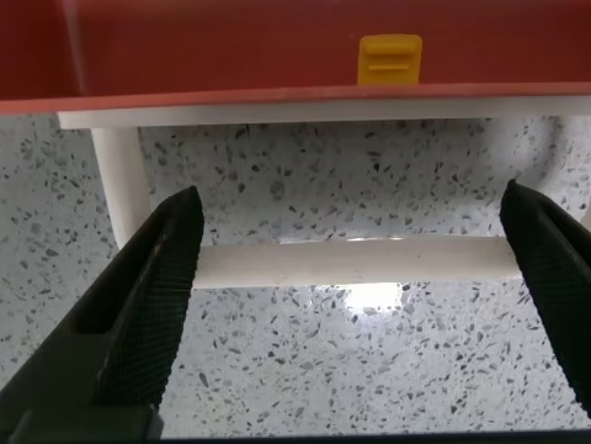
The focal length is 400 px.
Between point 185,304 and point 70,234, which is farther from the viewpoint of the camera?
point 70,234

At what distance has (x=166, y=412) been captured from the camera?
18.3 cm

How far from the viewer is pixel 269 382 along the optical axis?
0.175m

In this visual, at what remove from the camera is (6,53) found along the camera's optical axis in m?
0.112

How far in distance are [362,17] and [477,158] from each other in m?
0.063

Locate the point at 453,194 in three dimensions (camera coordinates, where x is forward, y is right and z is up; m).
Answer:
(0.144, 0.059, 0.010)

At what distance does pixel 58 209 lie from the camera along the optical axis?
15.4 centimetres

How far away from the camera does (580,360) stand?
3.13 inches

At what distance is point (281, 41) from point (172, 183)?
63mm

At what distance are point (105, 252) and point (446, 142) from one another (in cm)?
13.5

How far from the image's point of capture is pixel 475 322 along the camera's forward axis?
0.527ft

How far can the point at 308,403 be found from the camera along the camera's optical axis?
0.177 metres

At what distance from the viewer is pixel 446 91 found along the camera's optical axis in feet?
0.251

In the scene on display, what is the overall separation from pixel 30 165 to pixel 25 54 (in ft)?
0.150

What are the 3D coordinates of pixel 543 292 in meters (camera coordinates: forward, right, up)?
(0.093, 0.061, -0.017)

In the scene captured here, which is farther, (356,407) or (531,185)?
(356,407)

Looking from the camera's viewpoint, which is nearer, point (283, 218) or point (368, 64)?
point (368, 64)
